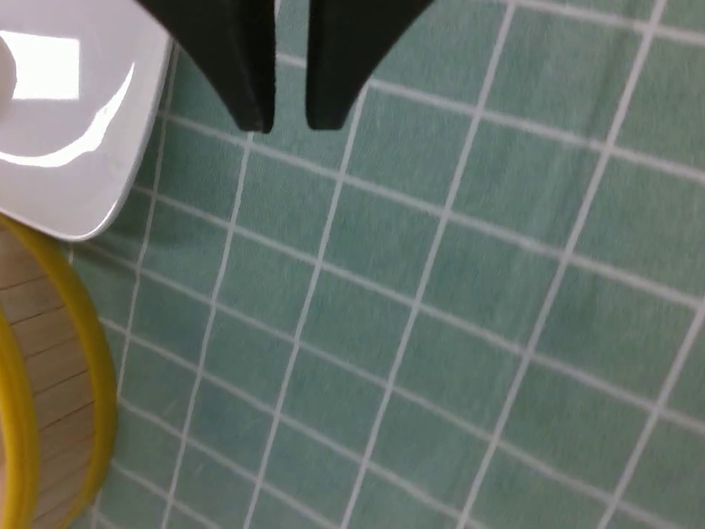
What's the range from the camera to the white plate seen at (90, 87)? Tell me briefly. It's about 31.8 centimeters away.
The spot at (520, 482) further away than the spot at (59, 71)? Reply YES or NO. NO
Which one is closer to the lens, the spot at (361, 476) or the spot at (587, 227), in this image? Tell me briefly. That's the spot at (587, 227).
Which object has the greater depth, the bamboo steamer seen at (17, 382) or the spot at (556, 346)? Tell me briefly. The bamboo steamer seen at (17, 382), I'd say.
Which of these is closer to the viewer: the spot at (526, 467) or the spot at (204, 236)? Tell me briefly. The spot at (526, 467) is closest.
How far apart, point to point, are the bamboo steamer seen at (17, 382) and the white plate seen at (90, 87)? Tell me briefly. It comes to 14.7 centimeters.
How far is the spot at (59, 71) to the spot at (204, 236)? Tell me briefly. They're about 11.1 centimeters apart.
